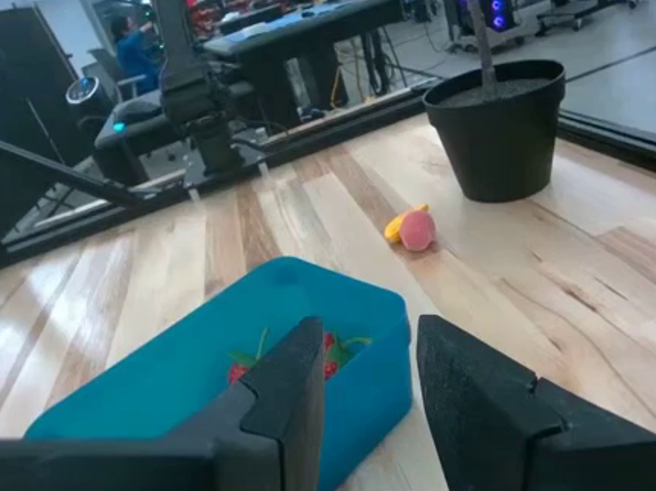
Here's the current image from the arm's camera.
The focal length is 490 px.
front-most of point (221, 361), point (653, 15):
point (221, 361)
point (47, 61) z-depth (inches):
144.5
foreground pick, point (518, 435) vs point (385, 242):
point (518, 435)
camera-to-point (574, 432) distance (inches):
2.3
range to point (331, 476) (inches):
9.6
